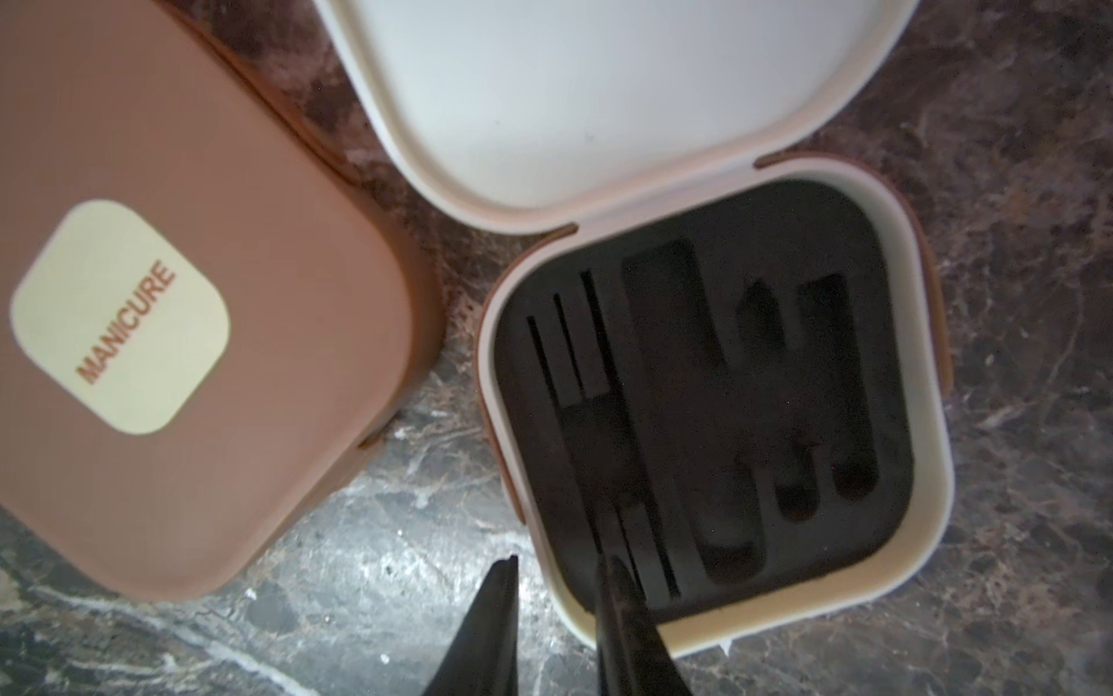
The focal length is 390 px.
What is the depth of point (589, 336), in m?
0.10
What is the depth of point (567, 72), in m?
0.08
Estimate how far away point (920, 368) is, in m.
0.10
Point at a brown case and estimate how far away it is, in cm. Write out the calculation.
Location: (133, 122)
Opposite edges: (221, 61), (221, 584)
Size in the image = 584 - 61 = 523 px
Physical size: about 10.6 cm
Distance = focal length * physical size / size in the image = 390 * 10.6 / 523 = 7.9 cm
